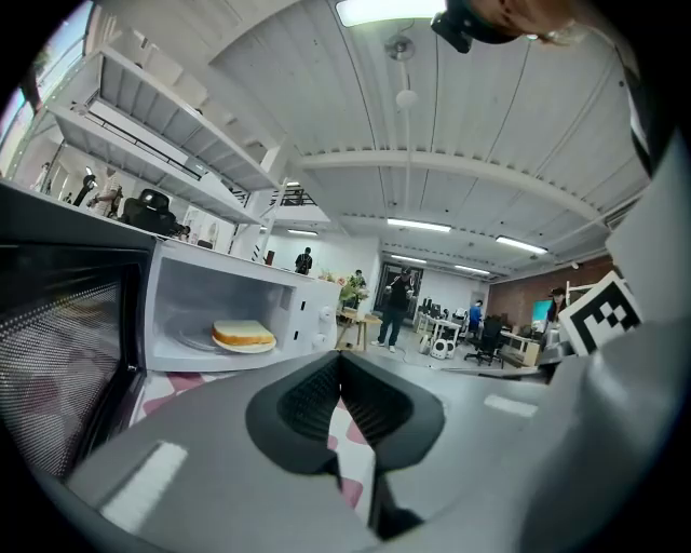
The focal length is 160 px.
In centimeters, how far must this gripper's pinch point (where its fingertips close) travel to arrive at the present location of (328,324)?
34.3

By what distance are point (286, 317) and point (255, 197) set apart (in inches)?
74.73

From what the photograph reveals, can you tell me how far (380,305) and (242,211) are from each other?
4374 millimetres

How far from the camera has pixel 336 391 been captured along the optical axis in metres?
0.09

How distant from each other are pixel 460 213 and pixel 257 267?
356.5 cm

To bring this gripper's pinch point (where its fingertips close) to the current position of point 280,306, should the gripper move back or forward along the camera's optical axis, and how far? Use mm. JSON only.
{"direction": "forward", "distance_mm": 307}

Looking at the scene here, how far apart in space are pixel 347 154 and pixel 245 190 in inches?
57.54

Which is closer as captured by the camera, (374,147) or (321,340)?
(321,340)

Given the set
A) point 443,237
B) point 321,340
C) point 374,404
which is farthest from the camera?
point 443,237

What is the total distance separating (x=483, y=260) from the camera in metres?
4.01

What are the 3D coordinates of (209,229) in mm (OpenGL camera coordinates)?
(-3230, 1061, -3286)

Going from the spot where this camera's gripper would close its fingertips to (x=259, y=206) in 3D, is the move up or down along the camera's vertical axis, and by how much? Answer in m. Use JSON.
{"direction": "up", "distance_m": 0.855}

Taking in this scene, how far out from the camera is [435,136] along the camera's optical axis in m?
1.42

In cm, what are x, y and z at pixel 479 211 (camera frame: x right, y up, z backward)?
(252.6, 112.9, -234.8)

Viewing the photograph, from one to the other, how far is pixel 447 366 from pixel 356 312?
2245 millimetres

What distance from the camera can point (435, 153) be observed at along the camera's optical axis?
63.45 inches

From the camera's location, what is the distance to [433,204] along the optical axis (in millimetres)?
2687

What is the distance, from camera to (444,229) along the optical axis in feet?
8.63

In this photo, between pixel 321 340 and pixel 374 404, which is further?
pixel 321 340

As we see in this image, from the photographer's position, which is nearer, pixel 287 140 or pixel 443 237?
pixel 287 140

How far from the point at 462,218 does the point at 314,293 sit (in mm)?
3644

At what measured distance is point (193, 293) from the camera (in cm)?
40.1

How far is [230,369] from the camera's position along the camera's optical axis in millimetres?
277

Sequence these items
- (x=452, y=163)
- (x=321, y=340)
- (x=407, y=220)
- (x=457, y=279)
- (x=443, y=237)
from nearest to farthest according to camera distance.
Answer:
(x=321, y=340)
(x=452, y=163)
(x=407, y=220)
(x=443, y=237)
(x=457, y=279)

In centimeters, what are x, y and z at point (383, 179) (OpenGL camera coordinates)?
(70.3, 155.8, -246.8)

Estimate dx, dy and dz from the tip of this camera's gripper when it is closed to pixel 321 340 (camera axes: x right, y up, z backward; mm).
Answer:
(-61, -123, -290)

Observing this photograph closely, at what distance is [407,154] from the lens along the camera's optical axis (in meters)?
1.59
